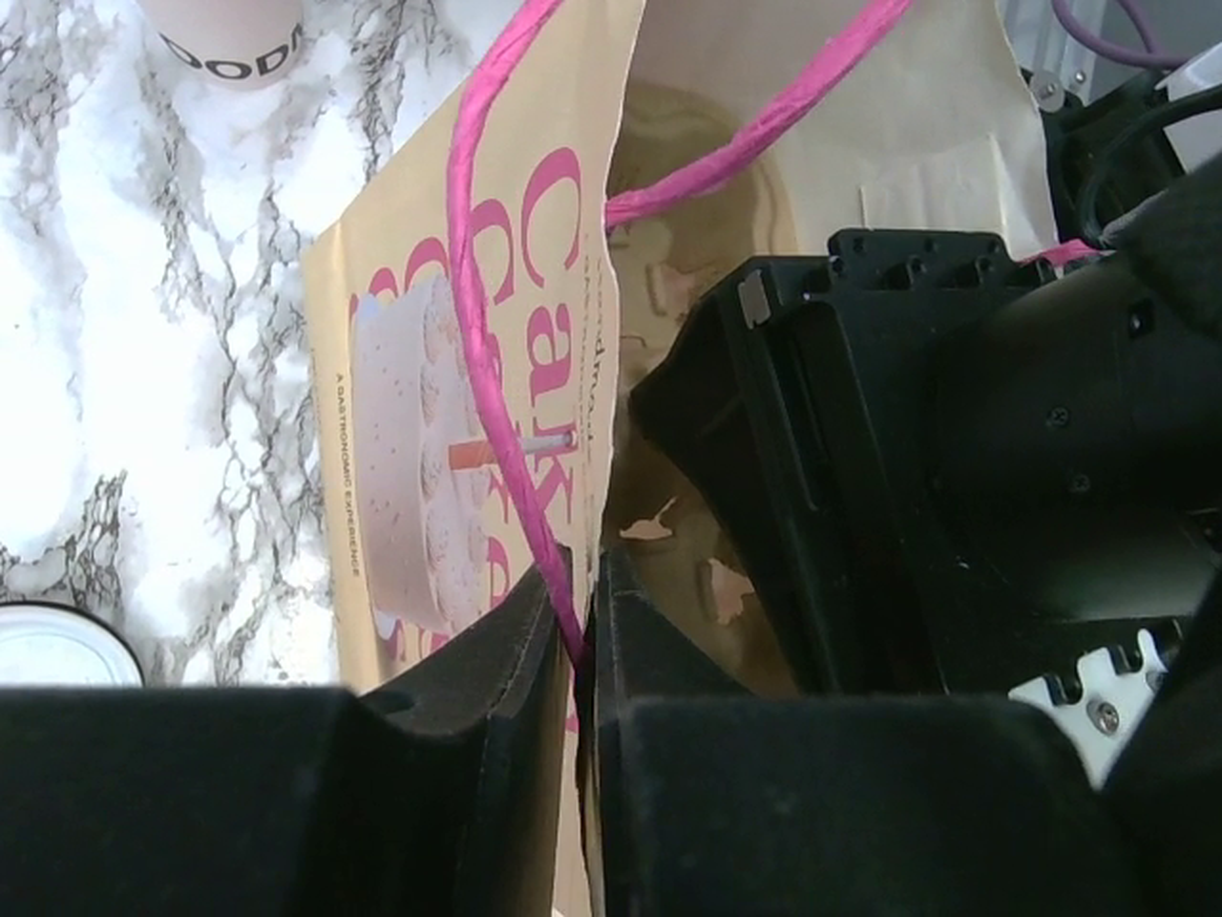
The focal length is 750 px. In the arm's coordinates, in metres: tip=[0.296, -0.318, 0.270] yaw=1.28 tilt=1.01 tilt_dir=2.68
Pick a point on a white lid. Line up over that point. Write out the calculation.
White lid: pixel (52, 644)
Going straight down, the gripper lands at: (474, 556)
Error right in the image ≈ -0.178 m
Error up in the image ≈ -0.037 m
Image right, in the arm's axes = (cos(yaw), sin(yaw)) = (cos(1.28), sin(1.28)) = (0.287, 0.958)
Image up, in the arm's axes = (-sin(yaw), cos(yaw)) = (-0.958, 0.287)
Move = error right × image right + error up × image up = -0.178 × (0.287, 0.958) + (-0.037) × (-0.958, 0.287) = (-0.016, -0.181) m
New position = tip + move = (0.296, -0.318) + (-0.016, -0.181) = (0.280, -0.499) m
Distance to move = √((-0.016)² + (-0.181)²) = 0.182 m
Already lined up (within 0.02 m)? 0.182 ≥ 0.02, so no
